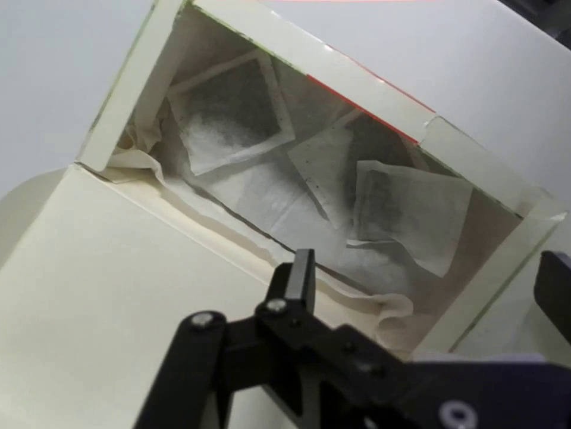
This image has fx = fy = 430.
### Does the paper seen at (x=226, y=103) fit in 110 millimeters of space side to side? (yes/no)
yes

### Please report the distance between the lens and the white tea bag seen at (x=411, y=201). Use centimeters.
30.5 centimeters or so.

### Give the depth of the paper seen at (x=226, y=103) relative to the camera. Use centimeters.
Its depth is about 28.4 centimeters.

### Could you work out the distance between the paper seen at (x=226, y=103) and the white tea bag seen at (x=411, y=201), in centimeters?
The distance is about 14.1 centimeters.

